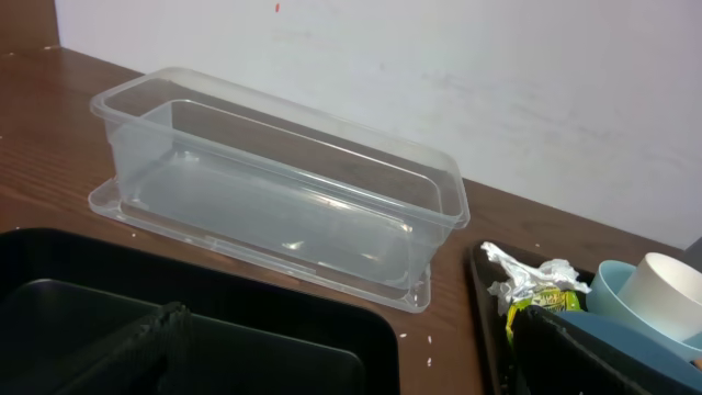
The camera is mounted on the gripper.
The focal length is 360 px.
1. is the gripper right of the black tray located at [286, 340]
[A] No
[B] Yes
[B]
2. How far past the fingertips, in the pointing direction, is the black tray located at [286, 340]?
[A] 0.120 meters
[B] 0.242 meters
[A]
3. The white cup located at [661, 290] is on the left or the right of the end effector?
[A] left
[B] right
[B]
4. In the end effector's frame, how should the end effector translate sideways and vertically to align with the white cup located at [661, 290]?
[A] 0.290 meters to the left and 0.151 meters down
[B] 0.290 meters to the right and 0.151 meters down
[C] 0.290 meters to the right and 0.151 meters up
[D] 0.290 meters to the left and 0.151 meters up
[B]
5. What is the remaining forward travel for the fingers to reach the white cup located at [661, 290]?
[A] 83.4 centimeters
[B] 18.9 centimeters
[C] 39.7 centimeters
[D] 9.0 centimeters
[B]
